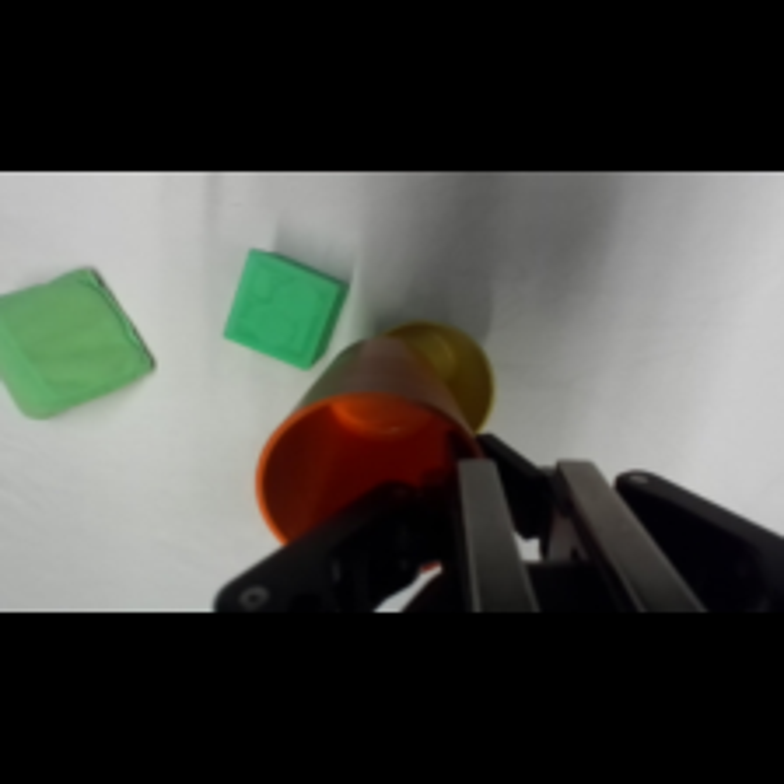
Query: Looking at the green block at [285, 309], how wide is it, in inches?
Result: I'd estimate 2.2 in.
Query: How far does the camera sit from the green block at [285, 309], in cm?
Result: Depth: 25.0 cm.
